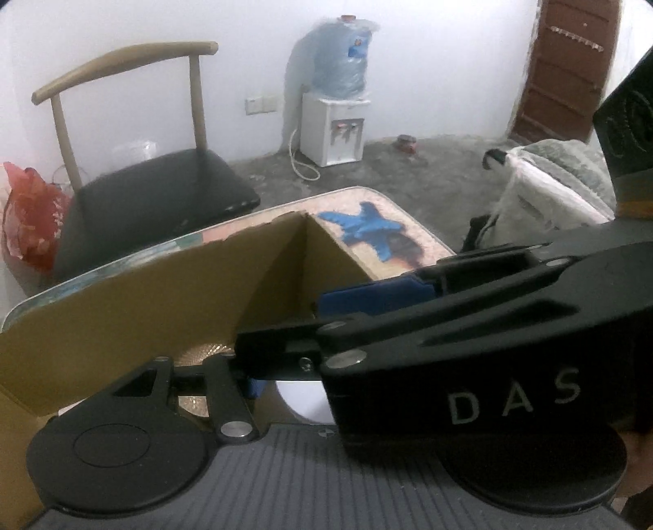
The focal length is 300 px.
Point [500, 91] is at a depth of 1.941m.
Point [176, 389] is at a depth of 0.084m.
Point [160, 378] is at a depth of 0.079m.
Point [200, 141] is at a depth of 0.651m.
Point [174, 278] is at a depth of 0.178m.
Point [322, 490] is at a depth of 0.045m.
